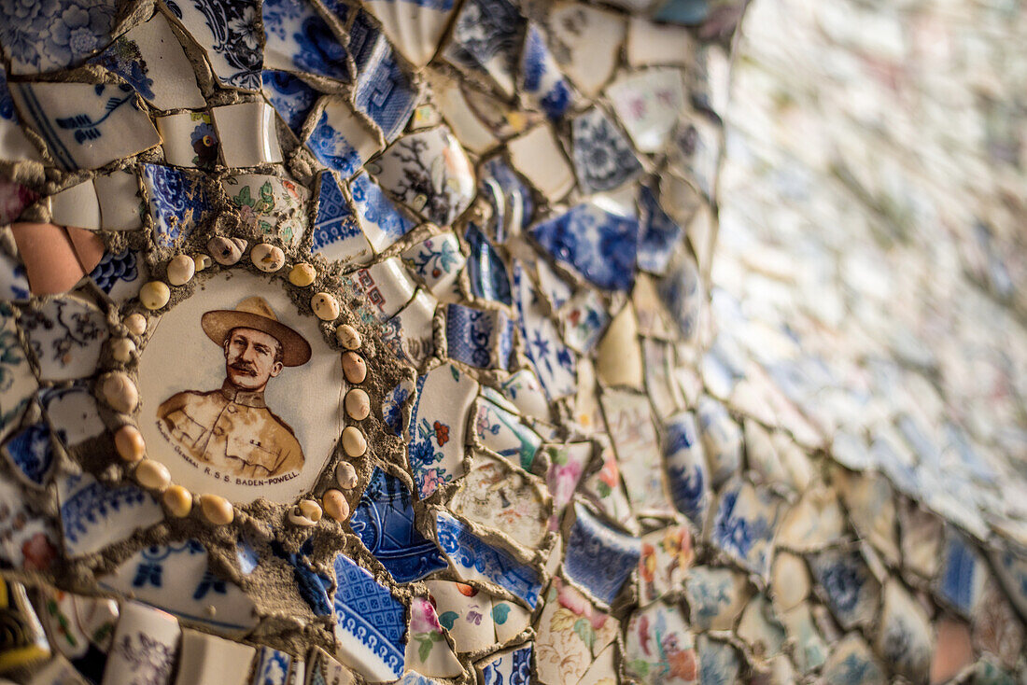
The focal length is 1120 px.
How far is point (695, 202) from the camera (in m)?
0.545
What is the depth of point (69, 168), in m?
0.362
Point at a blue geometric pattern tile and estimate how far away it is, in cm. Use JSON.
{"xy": [393, 530], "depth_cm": 40.6}
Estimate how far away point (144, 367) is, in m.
0.373
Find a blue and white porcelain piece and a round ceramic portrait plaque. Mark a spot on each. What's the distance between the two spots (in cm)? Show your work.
Blue and white porcelain piece: pixel (183, 586), depth: about 36.6 cm
Round ceramic portrait plaque: pixel (240, 392), depth: about 38.8 cm
Difference across the image: about 6.4 cm
Depth difference = 38.8 - 36.6 = 2.2 cm
Straight-line distance = sqrt(difference across the image^2 + depth difference^2) = sqrt(6.4^2 + 2.2^2) = 6.8 cm
